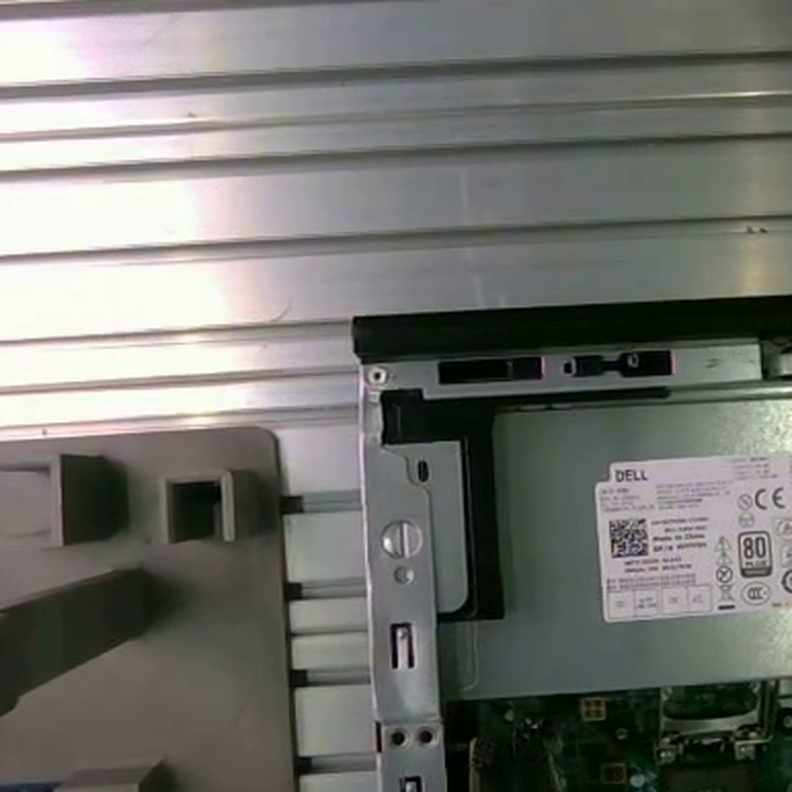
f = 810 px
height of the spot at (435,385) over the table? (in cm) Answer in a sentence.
It's 17.0 cm up.
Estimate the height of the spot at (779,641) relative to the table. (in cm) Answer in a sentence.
Its height is 15.9 cm.
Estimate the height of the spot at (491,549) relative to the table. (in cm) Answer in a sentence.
It's 17.0 cm up.
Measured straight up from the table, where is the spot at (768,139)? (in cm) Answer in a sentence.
Its height is 0.0 cm.
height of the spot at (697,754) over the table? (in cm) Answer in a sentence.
It's 2.1 cm up.
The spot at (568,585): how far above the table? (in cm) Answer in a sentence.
It's 16.0 cm up.
